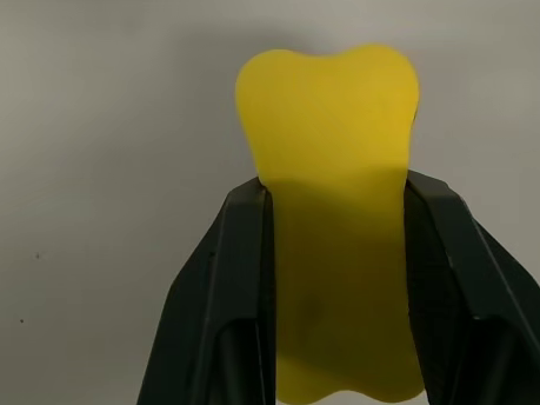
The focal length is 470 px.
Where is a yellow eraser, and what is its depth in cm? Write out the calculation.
Position in the image: (328, 119)
Edges: (326, 57), (338, 390)
Apparent span = √((338 - 326)² + (390 - 57)²) = 333 px
Actual span ≈ 6.3 cm
Depth = focal length × actual span / apparent span = 470 × 6.3 / 333 = 8.9 cm
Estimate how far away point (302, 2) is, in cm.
15.7
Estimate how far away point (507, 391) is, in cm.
6.1
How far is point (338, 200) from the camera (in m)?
0.09
